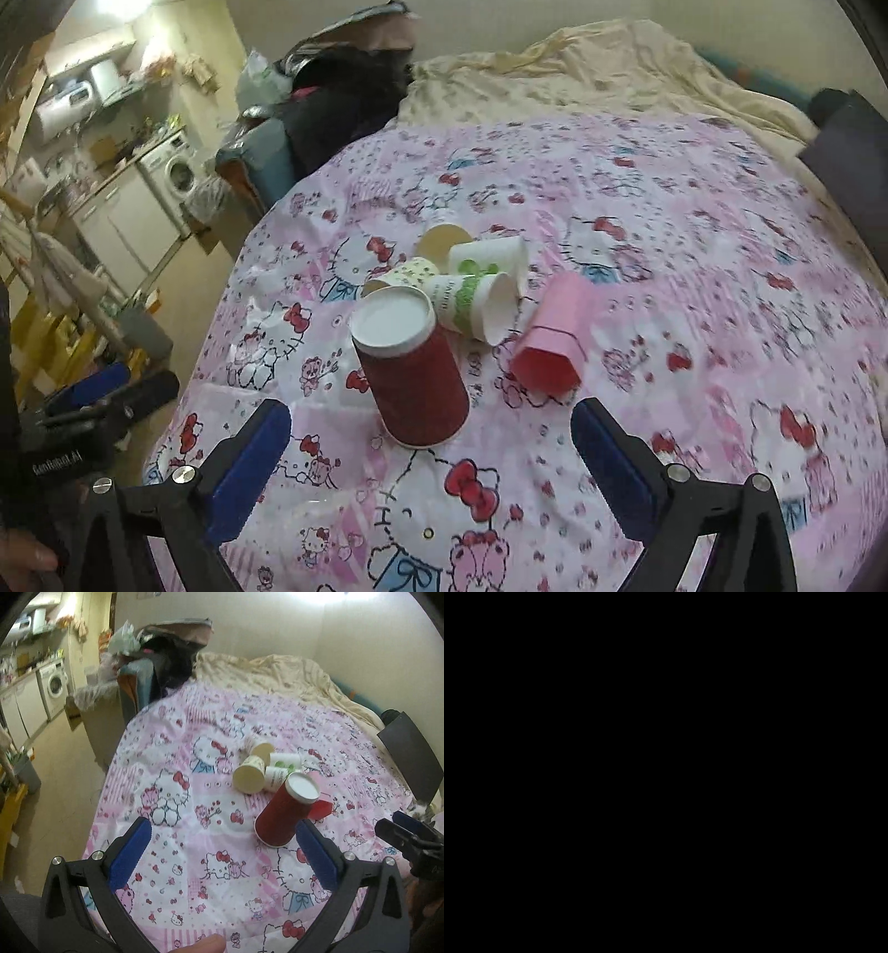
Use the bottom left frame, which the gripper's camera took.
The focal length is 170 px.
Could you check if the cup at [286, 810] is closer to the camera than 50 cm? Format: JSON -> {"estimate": true}
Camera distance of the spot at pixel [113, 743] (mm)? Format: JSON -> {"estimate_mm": 714}
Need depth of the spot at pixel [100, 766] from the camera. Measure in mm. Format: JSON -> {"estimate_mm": 841}
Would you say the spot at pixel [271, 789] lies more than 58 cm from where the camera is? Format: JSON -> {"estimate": false}
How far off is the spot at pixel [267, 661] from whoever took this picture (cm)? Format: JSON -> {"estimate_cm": 124.5}
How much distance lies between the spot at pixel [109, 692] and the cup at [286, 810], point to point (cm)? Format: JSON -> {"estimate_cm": 75.8}
